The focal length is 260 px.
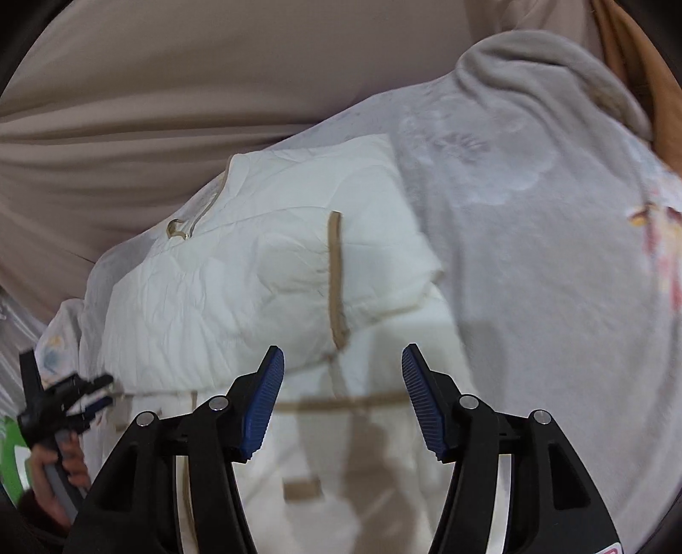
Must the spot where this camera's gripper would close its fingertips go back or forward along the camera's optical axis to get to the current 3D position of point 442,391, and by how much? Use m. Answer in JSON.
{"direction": "back", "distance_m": 0.049}

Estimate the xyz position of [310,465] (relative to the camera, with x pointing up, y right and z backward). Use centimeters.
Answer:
(-11.3, -1.9, -13.6)

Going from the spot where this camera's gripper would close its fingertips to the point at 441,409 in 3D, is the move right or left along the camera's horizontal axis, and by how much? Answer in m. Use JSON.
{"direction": "right", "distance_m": 0.031}

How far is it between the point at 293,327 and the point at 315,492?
124 mm

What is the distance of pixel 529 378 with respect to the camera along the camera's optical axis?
0.439 feet

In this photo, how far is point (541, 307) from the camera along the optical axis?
15.2 centimetres

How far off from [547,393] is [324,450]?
0.492 ft

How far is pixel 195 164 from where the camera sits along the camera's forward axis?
397mm

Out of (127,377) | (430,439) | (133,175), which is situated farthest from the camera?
(133,175)

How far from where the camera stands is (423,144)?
26.5 cm

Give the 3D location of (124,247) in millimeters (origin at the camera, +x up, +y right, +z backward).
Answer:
(82, -489, -448)

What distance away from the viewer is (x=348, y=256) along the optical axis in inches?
8.22

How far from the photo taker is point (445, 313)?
17.4 cm

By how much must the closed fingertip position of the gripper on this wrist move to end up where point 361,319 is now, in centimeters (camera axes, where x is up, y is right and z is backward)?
(1.1, 1.4, -5.6)

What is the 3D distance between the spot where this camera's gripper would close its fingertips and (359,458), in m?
0.067

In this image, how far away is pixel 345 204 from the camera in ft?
0.759

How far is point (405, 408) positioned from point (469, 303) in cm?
9.0

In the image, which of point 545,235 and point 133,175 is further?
point 133,175

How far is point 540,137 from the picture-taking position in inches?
8.10

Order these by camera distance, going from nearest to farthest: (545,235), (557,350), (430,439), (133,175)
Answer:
(430,439) < (557,350) < (545,235) < (133,175)

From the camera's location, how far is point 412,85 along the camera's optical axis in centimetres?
32.7

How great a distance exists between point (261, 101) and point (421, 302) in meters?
0.391

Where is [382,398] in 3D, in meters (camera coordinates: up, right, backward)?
(-0.070, 0.026, -0.150)

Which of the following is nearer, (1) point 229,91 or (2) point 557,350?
(2) point 557,350

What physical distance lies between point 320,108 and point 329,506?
504 mm

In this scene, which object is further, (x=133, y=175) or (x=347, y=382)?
(x=133, y=175)

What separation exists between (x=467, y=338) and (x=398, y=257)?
78 millimetres
